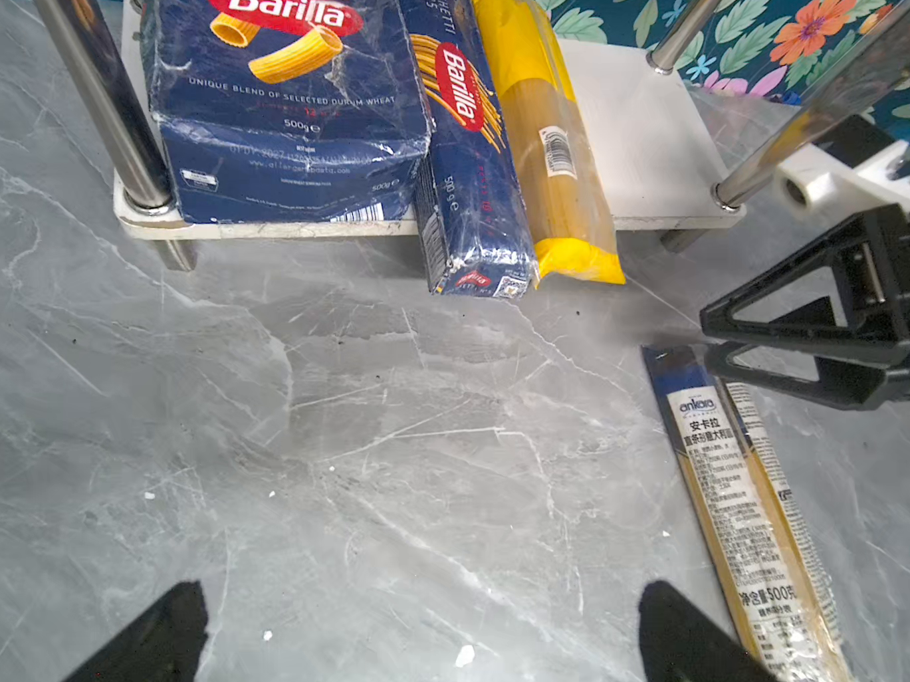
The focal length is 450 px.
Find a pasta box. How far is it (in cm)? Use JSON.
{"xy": [283, 73], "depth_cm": 24.9}
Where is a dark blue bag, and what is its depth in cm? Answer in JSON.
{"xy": [470, 156], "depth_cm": 28.0}
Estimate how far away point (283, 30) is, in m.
0.259
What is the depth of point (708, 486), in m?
0.340
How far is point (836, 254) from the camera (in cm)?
21.5
